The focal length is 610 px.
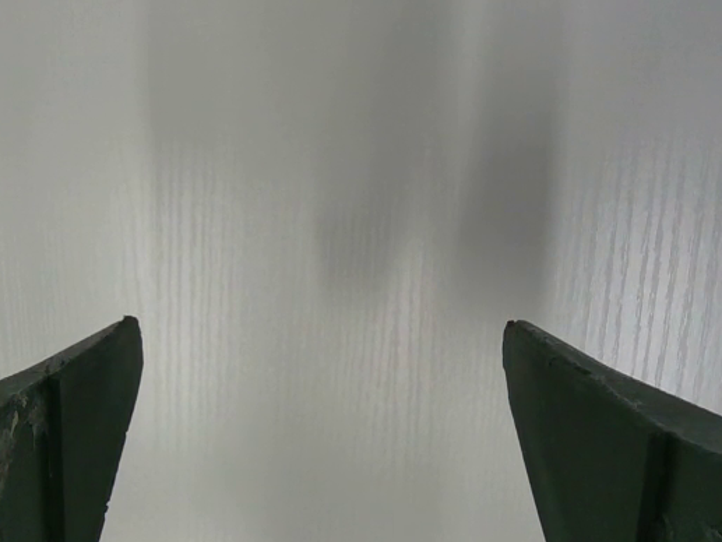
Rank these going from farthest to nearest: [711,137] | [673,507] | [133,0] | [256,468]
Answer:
[256,468] → [133,0] → [711,137] → [673,507]

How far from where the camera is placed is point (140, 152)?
244mm

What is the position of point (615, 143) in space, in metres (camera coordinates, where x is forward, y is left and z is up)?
(0.203, -0.084, 0.043)

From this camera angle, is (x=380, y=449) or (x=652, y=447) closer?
(x=652, y=447)

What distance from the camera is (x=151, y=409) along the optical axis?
10.50 inches

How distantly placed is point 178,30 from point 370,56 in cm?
7.8

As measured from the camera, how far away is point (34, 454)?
93 mm

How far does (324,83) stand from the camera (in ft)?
0.724

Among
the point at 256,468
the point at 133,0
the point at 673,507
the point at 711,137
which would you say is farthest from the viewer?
the point at 256,468

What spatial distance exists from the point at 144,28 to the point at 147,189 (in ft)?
0.210

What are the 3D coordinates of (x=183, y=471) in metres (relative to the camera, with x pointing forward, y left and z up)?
(0.269, 0.080, -0.089)

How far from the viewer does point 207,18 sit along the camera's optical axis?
226mm

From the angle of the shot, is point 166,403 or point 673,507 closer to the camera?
point 673,507

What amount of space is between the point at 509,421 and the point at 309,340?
82 mm

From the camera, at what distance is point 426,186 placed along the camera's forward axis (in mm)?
220

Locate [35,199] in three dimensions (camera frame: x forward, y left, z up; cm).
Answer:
(26.0, 14.5, 3.2)

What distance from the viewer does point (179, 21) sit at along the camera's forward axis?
0.229m

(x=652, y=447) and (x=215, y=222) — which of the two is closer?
(x=652, y=447)

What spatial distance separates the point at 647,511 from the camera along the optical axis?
85 mm

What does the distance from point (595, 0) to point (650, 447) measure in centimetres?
16.2

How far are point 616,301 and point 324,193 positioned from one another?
11.1 cm

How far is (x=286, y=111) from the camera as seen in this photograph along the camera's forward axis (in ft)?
0.742

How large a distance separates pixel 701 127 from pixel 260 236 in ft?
0.522
